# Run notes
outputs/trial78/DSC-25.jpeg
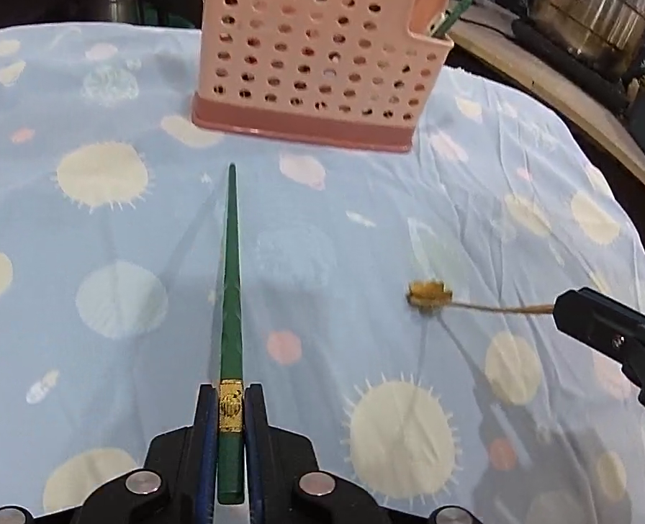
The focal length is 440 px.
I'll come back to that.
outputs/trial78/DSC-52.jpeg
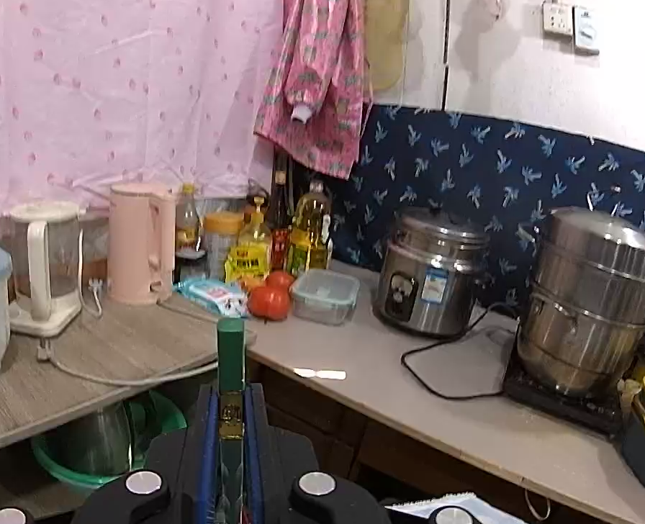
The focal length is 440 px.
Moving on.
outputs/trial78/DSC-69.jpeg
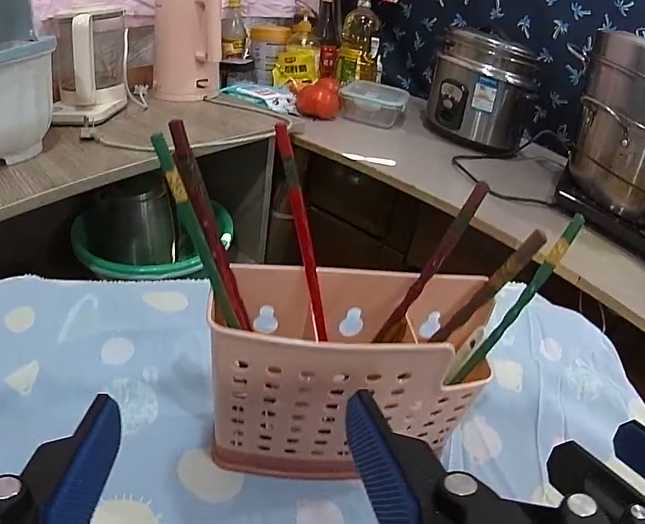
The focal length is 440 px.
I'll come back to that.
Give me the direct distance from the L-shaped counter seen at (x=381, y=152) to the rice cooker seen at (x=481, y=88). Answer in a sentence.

The distance is about 286 mm.

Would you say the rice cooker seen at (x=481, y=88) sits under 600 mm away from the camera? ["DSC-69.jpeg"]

No.

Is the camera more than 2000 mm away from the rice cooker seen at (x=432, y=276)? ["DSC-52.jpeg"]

No.

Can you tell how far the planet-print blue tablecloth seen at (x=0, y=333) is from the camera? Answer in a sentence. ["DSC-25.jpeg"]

Its depth is about 173 mm.

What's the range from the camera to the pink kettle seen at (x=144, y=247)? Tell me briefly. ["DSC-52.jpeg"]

Roughly 850 mm from the viewpoint.

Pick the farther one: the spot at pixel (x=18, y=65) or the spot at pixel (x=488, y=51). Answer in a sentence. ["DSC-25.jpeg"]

The more distant is the spot at pixel (x=488, y=51).

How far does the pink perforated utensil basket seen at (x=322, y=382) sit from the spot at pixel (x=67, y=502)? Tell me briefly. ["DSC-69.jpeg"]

Just about 190 mm.

